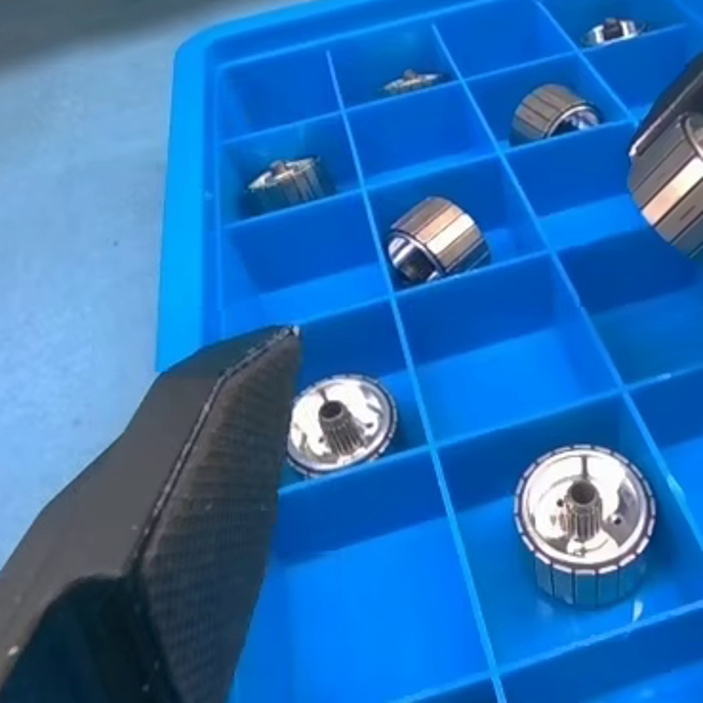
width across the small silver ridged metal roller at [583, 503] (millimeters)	33
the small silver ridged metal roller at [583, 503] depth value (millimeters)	187
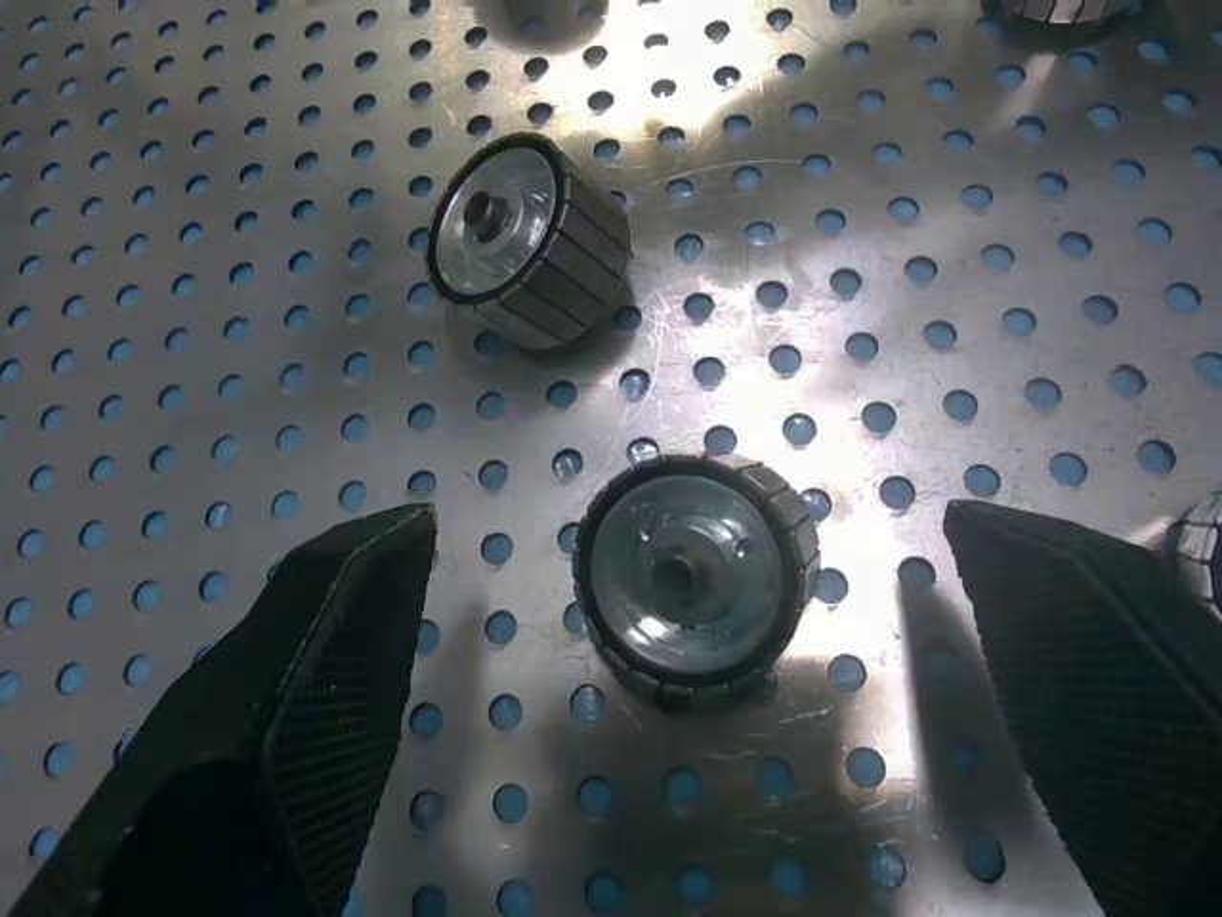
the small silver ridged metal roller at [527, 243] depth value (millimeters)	131
